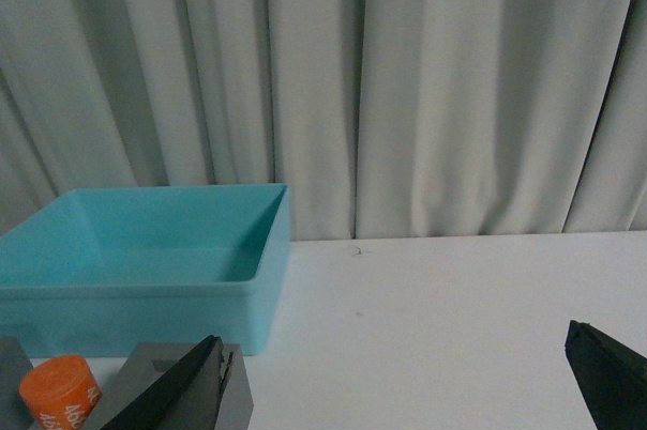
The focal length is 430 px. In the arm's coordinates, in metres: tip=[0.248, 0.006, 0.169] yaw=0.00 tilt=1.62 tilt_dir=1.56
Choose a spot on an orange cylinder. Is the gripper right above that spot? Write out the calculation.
Orange cylinder: pixel (60, 400)
Going straight down, the gripper lands: below the image
Error right in the image ≈ -0.227 m
Error up in the image ≈ 0.149 m
Image right, in the arm's axes = (cos(yaw), sin(yaw)) = (cos(0.00), sin(0.00)) = (1.000, 0.000)
Image up, in the arm's axes = (-sin(yaw), cos(yaw)) = (0.000, 1.000)
Move = error right × image right + error up × image up = -0.227 × (1.000, 0.000) + 0.149 × (0.000, 1.000) = (-0.227, 0.149) m
Target = tip + move = (0.248, 0.006) + (-0.227, 0.149) = (0.021, 0.155) m
Length of the move = √((-0.227)² + 0.149²) = 0.272 m
Lined up (within 0.02 m)? 0.272 ≥ 0.02, so no
